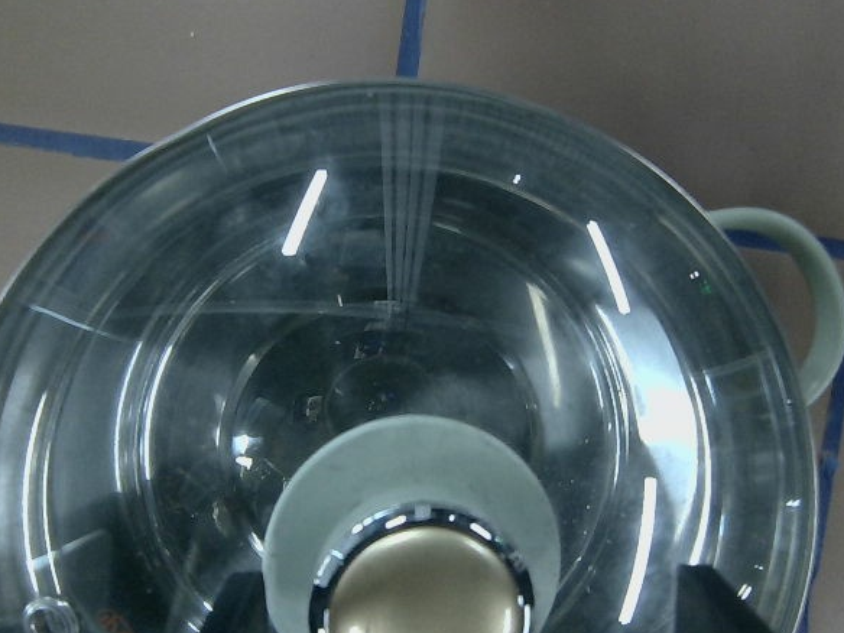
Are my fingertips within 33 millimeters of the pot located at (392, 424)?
No
